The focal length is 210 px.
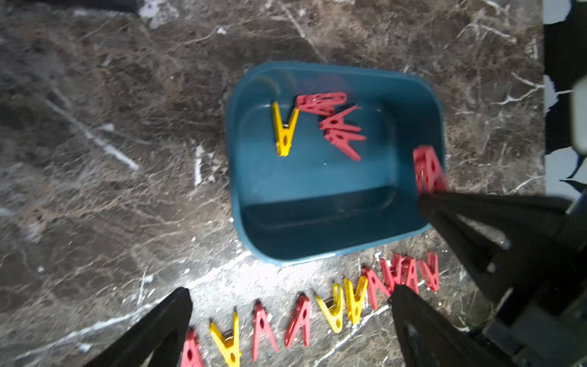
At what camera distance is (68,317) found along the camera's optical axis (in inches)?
7.18

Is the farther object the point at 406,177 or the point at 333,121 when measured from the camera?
the point at 406,177

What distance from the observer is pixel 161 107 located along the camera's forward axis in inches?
7.96

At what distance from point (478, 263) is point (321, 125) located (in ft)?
0.600

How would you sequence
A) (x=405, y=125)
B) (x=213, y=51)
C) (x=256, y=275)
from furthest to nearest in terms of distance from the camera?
(x=405, y=125) > (x=256, y=275) > (x=213, y=51)

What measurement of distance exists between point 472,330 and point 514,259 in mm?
381

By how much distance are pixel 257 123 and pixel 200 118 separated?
0.059 meters

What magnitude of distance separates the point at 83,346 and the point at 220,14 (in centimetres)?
32.8

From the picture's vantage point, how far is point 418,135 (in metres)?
0.261

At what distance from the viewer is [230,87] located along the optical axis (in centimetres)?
22.3

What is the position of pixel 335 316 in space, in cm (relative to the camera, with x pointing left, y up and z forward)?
(-5.9, -16.2, 25.7)

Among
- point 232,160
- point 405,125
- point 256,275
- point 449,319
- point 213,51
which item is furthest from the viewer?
point 449,319

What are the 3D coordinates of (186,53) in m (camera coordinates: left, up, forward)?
(0.103, 0.118, 0.208)

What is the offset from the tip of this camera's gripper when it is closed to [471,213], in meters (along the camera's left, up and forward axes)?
(-0.129, 0.027, 0.049)

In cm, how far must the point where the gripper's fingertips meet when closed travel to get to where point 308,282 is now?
18.3

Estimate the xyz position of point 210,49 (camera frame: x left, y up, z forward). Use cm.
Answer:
(8.2, 12.6, 21.5)

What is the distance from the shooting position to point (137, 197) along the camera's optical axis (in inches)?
7.77

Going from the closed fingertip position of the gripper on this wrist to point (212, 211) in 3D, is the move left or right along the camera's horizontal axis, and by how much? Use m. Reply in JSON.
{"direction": "left", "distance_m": 0.081}

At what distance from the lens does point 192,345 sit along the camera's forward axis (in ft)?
0.673

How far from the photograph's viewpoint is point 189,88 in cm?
21.0

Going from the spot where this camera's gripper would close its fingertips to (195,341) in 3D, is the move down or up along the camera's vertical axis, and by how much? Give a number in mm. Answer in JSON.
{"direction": "down", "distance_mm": 105}

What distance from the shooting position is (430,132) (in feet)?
0.809

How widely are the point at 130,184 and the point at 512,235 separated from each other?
294 mm

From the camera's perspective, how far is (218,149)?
0.724 feet

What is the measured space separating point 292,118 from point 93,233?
0.714 feet

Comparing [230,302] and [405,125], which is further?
[405,125]

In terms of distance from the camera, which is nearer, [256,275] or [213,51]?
[213,51]
